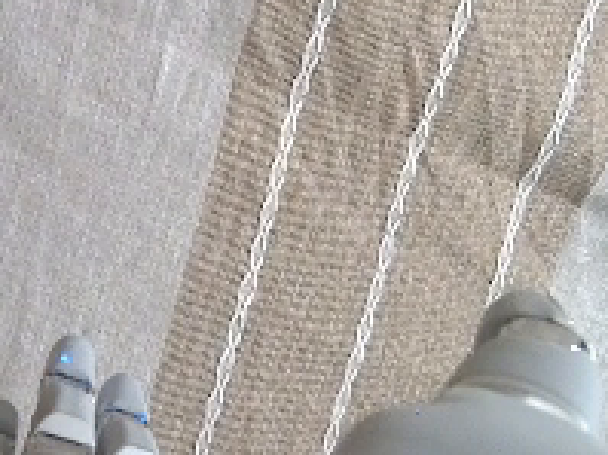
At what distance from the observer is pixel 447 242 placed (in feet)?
2.020

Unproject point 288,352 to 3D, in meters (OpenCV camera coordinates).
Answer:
(-0.015, 0.097, 0.566)

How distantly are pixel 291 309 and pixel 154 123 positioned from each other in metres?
0.177

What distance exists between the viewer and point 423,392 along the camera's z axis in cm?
60.7

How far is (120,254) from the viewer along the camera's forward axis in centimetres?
51.6

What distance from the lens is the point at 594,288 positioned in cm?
66.4

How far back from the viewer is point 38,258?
19.38 inches

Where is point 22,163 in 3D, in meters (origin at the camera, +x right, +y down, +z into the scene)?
(-0.212, -0.045, 0.493)

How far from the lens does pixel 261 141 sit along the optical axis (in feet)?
1.837

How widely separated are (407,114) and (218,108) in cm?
15.7

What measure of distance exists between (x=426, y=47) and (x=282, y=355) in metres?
0.255

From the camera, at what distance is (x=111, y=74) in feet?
1.703

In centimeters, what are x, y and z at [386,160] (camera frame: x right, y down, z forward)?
(6.1, -4.7, 59.6)

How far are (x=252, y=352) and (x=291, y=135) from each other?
0.539ft

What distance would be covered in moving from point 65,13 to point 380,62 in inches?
9.77

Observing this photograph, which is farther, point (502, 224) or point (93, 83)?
point (502, 224)

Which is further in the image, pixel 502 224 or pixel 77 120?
pixel 502 224

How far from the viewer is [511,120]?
2.044 feet

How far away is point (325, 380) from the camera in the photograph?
577mm

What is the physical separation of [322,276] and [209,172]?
4.84 inches
